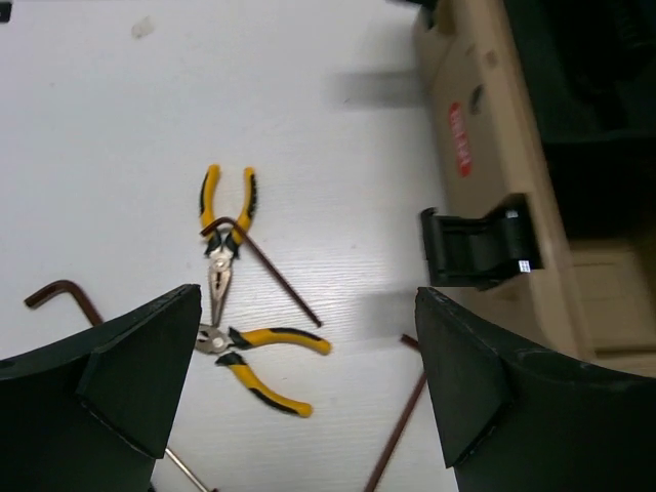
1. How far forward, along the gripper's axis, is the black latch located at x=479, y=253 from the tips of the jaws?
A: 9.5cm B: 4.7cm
A
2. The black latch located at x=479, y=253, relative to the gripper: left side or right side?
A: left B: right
B
